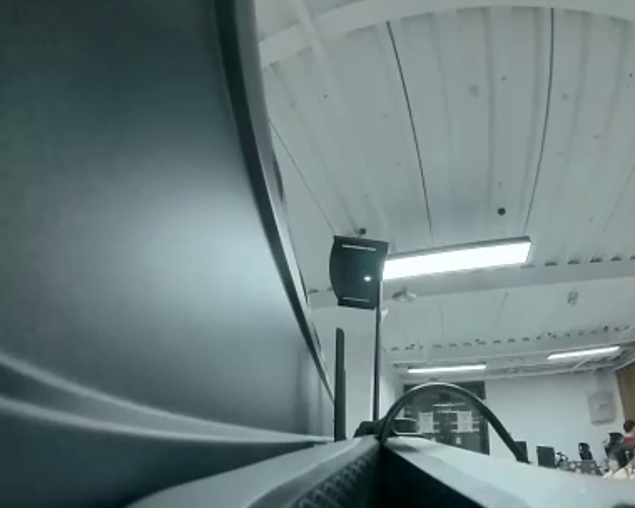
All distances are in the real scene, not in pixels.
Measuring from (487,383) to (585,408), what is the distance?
219.4cm

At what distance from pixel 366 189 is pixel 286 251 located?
5.115ft

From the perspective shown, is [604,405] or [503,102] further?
[604,405]

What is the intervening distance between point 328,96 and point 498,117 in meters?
0.885

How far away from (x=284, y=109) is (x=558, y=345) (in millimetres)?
4601

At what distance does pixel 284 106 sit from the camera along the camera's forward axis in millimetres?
1343

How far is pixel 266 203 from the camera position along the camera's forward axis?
14.9 centimetres

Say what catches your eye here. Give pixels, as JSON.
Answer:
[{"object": "cable", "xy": [477, 400]}]

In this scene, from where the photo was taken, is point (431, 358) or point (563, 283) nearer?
point (563, 283)

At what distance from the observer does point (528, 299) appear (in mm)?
2162

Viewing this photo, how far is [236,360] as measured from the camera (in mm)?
110

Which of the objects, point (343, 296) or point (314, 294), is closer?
point (343, 296)

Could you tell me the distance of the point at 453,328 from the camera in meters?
2.995

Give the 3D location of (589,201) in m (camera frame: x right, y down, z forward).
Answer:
(1.835, -0.512, 1.172)

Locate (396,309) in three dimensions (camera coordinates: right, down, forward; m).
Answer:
(0.928, 0.647, 2.814)

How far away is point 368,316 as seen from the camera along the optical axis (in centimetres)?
302.1

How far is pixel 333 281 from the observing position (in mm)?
620

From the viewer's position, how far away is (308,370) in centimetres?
30.0
